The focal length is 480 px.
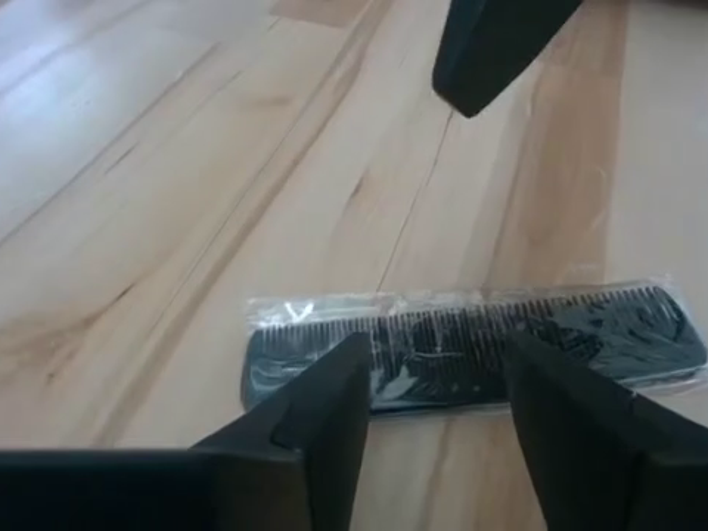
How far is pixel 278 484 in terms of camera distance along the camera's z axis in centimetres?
4.6

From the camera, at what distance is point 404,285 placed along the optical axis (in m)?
0.146

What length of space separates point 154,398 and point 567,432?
0.103 m

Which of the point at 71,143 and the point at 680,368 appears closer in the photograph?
the point at 680,368

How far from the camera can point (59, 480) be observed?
0.036 metres

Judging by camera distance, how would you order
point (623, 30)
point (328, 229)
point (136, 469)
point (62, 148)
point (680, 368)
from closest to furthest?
1. point (136, 469)
2. point (680, 368)
3. point (328, 229)
4. point (62, 148)
5. point (623, 30)

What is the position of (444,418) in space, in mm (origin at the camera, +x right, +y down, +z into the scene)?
(24, 39, 121)

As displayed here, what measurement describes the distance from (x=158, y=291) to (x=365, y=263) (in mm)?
63

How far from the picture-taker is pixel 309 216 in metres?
0.165

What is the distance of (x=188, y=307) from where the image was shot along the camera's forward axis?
146mm

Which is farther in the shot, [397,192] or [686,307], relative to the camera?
[397,192]

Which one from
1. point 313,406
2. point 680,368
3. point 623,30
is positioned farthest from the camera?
point 623,30

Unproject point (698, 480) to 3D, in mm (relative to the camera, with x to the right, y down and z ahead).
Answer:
(35, 22, 45)

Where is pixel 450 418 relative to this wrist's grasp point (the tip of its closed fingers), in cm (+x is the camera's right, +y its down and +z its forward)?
(0.4, 1.9, 1.3)

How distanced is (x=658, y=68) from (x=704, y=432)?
21.2 centimetres

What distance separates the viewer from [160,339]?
0.458 feet

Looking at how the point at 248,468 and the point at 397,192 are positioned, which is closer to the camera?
the point at 248,468

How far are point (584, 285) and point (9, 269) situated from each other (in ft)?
0.585

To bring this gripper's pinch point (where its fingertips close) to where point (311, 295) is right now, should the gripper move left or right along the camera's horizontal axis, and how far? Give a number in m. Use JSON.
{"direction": "left", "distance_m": 0.034}

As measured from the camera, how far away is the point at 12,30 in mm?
244

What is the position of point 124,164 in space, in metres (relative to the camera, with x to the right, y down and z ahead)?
(-0.084, -0.037, 0.185)

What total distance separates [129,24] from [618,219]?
0.792ft

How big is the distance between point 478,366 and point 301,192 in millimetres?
87

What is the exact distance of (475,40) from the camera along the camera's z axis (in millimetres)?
73

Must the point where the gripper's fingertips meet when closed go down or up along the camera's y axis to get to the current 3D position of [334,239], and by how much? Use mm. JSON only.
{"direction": "up", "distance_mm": 28}

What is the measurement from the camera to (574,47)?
22.1cm

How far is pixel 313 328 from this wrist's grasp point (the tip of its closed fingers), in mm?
45
